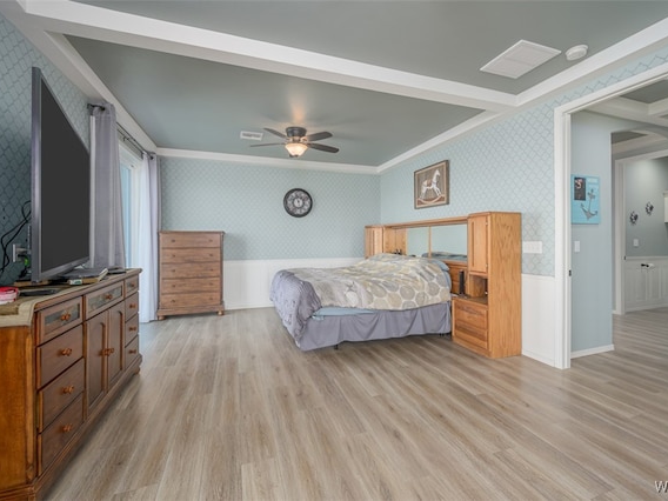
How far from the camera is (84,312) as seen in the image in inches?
74.6

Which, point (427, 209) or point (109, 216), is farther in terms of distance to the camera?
point (427, 209)

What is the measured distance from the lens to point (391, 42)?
7.81ft

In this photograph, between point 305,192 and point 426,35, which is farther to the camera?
point 305,192

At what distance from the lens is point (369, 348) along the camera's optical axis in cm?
359

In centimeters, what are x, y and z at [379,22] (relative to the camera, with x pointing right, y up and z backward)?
(32, 158, -216)

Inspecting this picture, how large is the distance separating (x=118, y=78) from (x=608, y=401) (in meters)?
4.89

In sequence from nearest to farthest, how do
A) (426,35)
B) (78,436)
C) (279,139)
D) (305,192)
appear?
(78,436), (426,35), (279,139), (305,192)

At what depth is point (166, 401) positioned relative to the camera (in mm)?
2430

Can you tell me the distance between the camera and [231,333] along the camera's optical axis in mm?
4204

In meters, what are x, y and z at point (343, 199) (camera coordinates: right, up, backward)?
(0.22, 1.05, -6.39)

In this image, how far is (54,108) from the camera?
181cm

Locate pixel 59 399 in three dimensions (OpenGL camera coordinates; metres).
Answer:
(-1.36, -0.74, -1.61)

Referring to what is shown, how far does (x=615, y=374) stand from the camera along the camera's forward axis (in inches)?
108

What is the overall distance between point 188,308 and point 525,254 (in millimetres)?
4686

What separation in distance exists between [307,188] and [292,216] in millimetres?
630

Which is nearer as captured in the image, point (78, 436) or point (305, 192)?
point (78, 436)

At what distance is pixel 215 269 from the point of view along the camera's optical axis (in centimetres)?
509

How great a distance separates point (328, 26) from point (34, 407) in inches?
106

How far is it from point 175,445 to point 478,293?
10.8 feet

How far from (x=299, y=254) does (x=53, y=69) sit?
421 centimetres

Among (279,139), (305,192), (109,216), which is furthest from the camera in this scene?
(305,192)

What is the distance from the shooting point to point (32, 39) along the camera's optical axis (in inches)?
85.1
